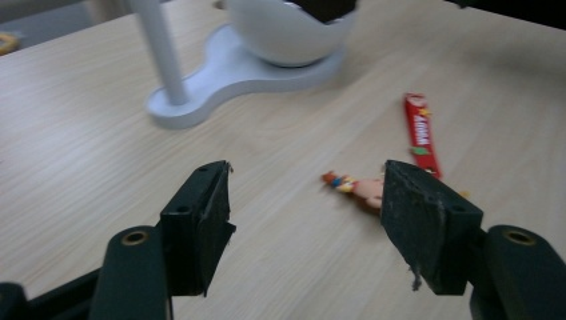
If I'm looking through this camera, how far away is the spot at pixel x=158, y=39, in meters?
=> 0.224
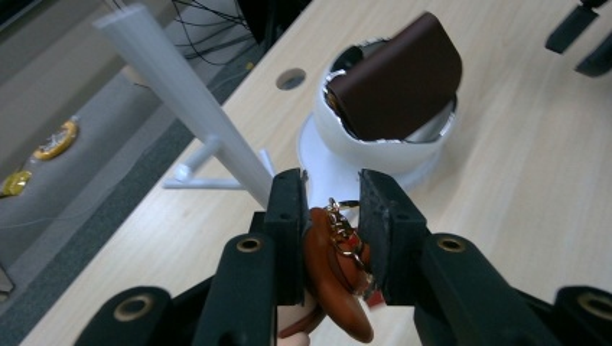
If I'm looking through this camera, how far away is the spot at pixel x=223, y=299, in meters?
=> 0.054
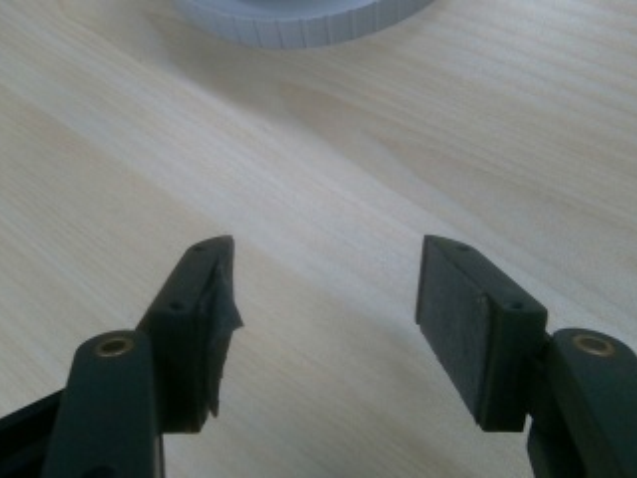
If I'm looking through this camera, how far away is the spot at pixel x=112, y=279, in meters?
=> 0.163
